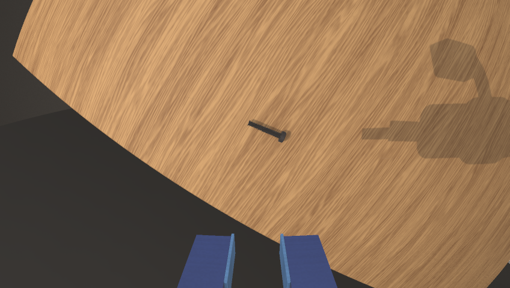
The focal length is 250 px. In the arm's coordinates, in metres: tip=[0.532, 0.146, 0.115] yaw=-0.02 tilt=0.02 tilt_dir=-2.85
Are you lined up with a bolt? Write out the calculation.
Bolt: pixel (269, 131)
Spot straight below the gripper: (260, 137)
Offset right in the picture ~ 0.008 m
Offset up in the picture ~ 0.008 m
Picture right, in the arm's axes = (cos(yaw), sin(yaw)) = (cos(-0.02), sin(-0.02)) = (1.000, -0.020)
Picture up, in the arm's axes = (-sin(yaw), cos(yaw)) = (0.020, 1.000)
Move = offset right * picture right + offset up * picture up = 0.008 * (1.000, -0.020) + 0.008 * (0.020, 1.000) = (0.008, 0.008) m
New position = tip + move = (0.532, 0.146) + (0.008, 0.008) = (0.540, 0.154) m
Distance to move = sqrt(0.008**2 + 0.008**2) = 0.011 m
Lined up (within 0.02 m)? 0.011 < 0.02, so yes
